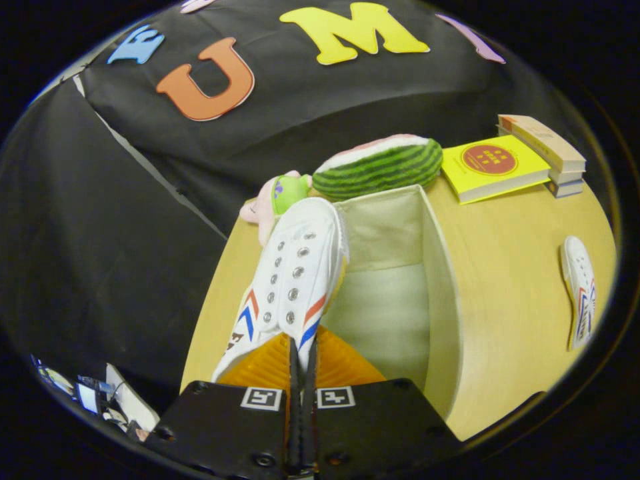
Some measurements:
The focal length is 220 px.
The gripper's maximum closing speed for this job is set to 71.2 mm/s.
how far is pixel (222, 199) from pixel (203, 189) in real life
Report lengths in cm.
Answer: 9.2 cm.
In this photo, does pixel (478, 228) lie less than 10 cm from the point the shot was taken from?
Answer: No.
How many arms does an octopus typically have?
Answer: Eight arms
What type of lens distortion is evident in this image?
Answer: Wide-angle fisheye distortion
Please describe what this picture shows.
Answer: A gripper with orange fingers is at a white shoe with red and blue stripes beside an open fabric bin on a wooden table, with soft toys, books and another shoe nearby and colourful letters on a black backdrop.
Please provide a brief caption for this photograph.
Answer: A robotic gripper handles a white sneaker beside a fabric storage bin.
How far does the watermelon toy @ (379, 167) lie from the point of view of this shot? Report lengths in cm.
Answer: 36.2 cm.
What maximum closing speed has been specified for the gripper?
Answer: The specified maximum closing speed is 71.2 mm/s.
